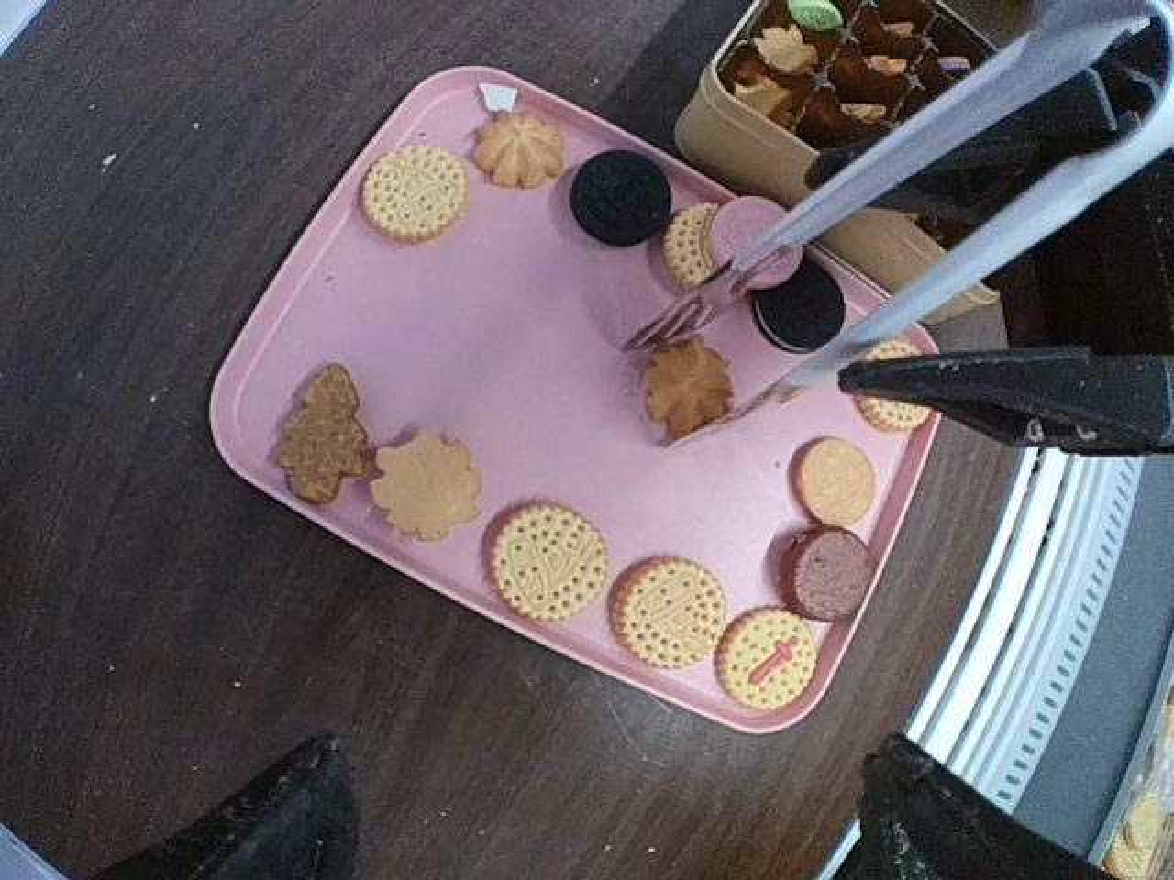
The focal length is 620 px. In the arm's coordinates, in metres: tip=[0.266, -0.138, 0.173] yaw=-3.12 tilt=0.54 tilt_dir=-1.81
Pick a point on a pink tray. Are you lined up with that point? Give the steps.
Pink tray: pixel (479, 334)
Where the gripper would land: (551, 623)
Gap right in the picture ≈ -0.031 m
Gap up in the picture ≈ 0.121 m
Picture right, in the arm's axes = (cos(yaw), sin(yaw)) = (cos(-3.12), sin(-3.12)) = (-1.000, -0.022)
Picture up, in the arm's axes = (-sin(yaw), cos(yaw)) = (0.022, -1.000)
Move = gap right * picture right + gap up * picture up = -0.031 * (-1.000, -0.022) + 0.121 * (0.022, -1.000) = (0.034, -0.120) m
New position = tip + move = (0.266, -0.138) + (0.034, -0.120) = (0.300, -0.258) m
Distance to move = sqrt(0.034^2 + (-0.120)^2) = 0.125 m
Lined up (within 0.02 m)? 0.125 >= 0.02, so no
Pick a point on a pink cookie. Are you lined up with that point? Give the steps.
Pink cookie: pixel (743, 219)
Where the gripper would land: (551, 623)
Gap right in the picture ≈ 0.084 m
Gap up in the picture ≈ 0.178 m
Picture right, in the arm's axes = (cos(yaw), sin(yaw)) = (cos(-3.12), sin(-3.12)) = (-1.000, -0.022)
Picture up, in the arm's axes = (-sin(yaw), cos(yaw)) = (0.022, -1.000)
Move = gap right * picture right + gap up * picture up = 0.084 * (-1.000, -0.022) + 0.178 * (0.022, -1.000) = (-0.080, -0.180) m
New position = tip + move = (0.266, -0.138) + (-0.080, -0.180) = (0.186, -0.318) m
Distance to move = sqrt((-0.080)^2 + (-0.180)^2) = 0.197 m
Lined up (within 0.02 m)? 0.197 >= 0.02, so no
